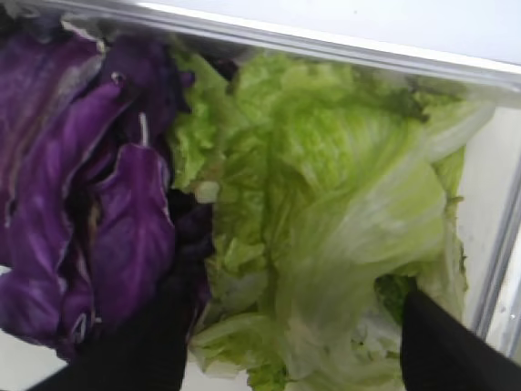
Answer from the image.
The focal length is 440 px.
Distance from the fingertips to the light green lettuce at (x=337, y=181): 4.2 centimeters.
